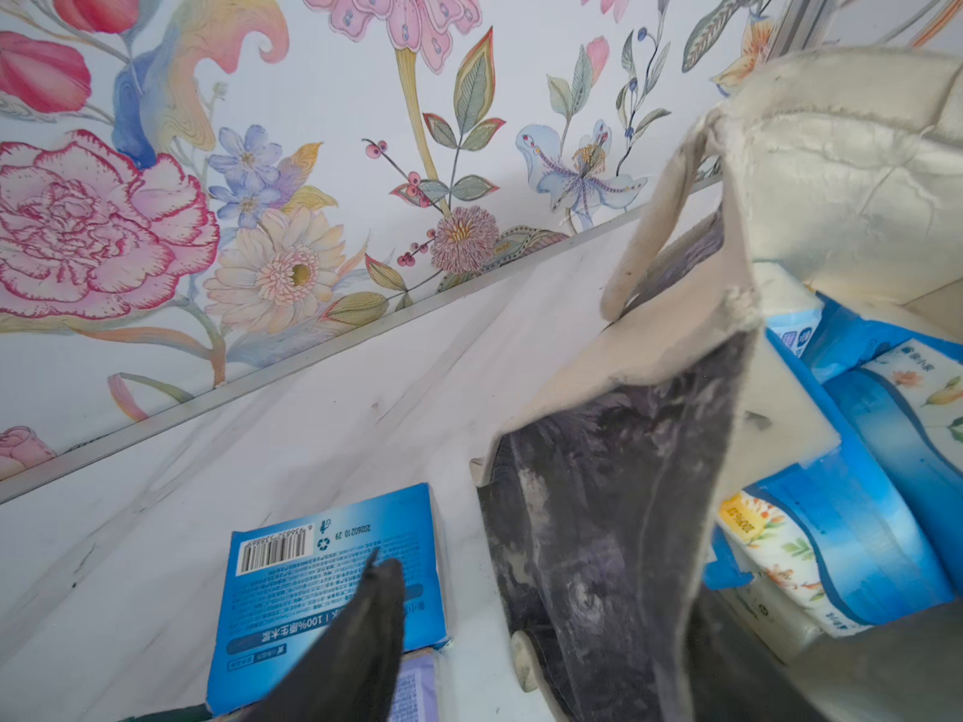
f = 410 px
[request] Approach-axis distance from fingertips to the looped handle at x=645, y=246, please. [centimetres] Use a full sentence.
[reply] Along the gripper's pointing direction, the looped handle at x=645, y=246 lies ahead of the fingertips by 10.8 cm.
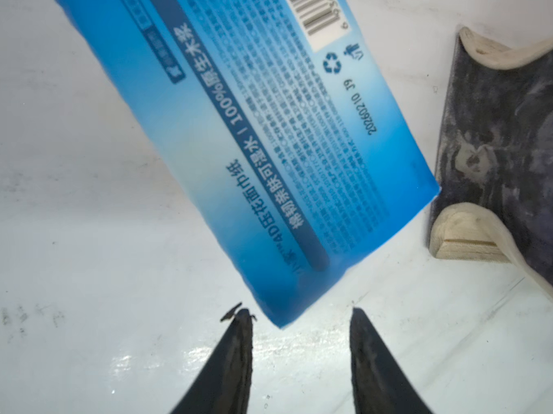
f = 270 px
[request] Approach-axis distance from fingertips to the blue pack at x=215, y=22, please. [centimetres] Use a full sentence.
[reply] Along the gripper's pointing direction, the blue pack at x=215, y=22 lies ahead of the fingertips by 2.3 cm.
